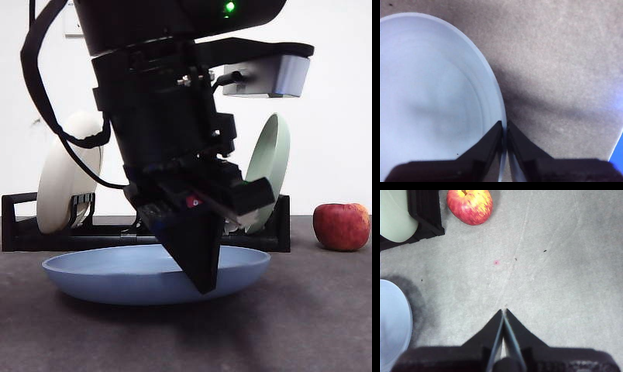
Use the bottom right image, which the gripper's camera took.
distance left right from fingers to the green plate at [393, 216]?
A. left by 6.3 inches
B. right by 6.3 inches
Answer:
A
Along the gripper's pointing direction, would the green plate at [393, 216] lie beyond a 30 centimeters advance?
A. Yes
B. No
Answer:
B
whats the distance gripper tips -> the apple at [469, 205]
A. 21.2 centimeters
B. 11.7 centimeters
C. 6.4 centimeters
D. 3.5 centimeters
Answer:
A
